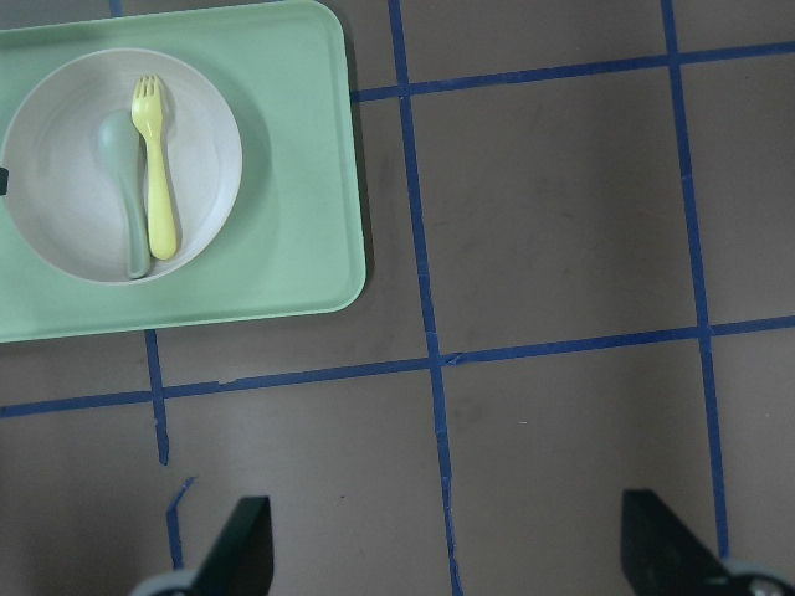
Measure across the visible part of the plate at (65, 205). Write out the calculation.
Physical size ≈ 19.9 cm
Edge pixels: (121, 49), (121, 283)
Size in pixels = 283 − 49 = 234 px
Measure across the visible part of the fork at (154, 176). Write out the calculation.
Physical size ≈ 16.0 cm
Edge pixels: (143, 76), (163, 259)
Size in pixels = √((163 − 143)² + (259 − 76)²) = 184 px
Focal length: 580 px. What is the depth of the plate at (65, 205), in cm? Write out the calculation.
Depth = focal length × physical size / size in pixels = 580 × 19.9 / 234 = 49.3 cm
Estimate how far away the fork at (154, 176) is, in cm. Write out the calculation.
Depth = focal length × physical size / size in pixels = 580 × 16.0 / 184 = 50.4 cm
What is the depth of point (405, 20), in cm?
49.8
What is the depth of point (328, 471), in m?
0.51
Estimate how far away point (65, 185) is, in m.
0.50
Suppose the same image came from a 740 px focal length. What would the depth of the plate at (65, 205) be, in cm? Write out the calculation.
Depth = focal length × physical size / size in pixels = 740 × 19.9 / 234 = 62.9 cm
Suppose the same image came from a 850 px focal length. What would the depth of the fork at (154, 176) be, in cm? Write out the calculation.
Depth = focal length × physical size / size in pixels = 850 × 16.0 / 184 = 73.9 cm
